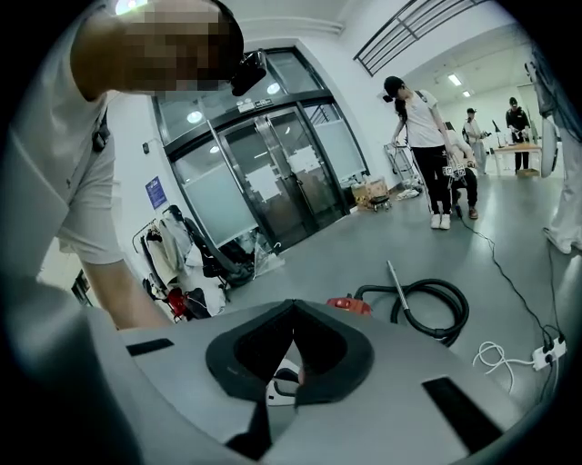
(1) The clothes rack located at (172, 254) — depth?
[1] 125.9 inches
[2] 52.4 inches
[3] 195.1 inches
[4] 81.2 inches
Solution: 2
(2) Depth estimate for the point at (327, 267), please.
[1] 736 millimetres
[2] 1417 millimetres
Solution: 2
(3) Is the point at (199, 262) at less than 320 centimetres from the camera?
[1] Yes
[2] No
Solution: 1
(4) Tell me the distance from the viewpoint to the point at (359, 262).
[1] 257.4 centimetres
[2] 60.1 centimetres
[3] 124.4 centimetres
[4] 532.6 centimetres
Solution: 3
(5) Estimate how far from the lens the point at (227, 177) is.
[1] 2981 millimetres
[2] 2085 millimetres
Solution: 2
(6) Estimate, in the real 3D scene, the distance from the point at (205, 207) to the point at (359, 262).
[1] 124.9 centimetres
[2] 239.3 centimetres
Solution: 2
